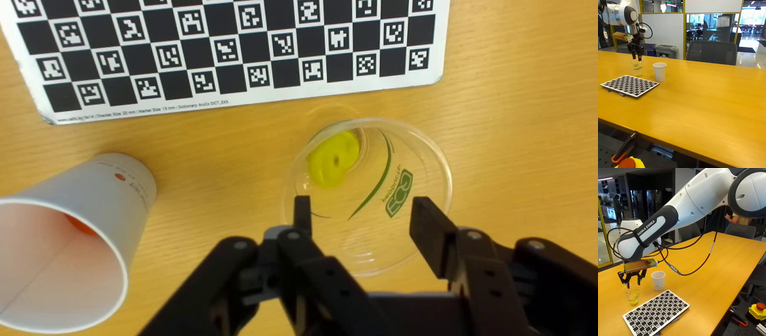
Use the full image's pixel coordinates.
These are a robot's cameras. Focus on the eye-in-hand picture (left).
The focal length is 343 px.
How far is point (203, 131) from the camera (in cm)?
27.1
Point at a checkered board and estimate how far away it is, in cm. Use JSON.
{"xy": [233, 79], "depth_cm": 25.0}
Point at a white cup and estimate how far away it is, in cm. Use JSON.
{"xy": [126, 201], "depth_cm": 22.1}
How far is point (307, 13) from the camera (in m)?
0.235
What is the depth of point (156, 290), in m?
0.328
